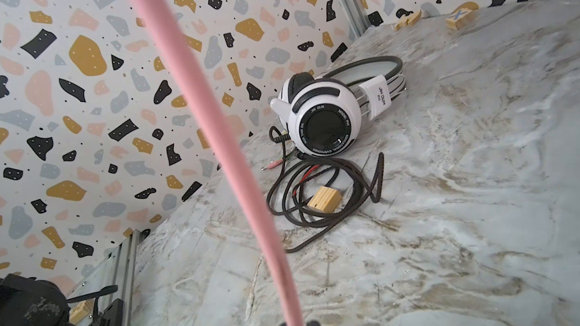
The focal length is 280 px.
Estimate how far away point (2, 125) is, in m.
0.512
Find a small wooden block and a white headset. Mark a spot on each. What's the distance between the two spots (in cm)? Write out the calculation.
Small wooden block: at (326, 199), depth ≈ 33.0 cm
White headset: at (318, 106), depth ≈ 34.6 cm
Offset in the image plane ≈ 10.5 cm
Depth offset = 34.6 - 33.0 = 1.6 cm
Total distance = sqrt(offset in the image plane^2 + depth offset^2) = sqrt(10.5^2 + 1.6^2) = 10.6 cm
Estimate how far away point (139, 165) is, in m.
0.623
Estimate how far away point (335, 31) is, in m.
0.728
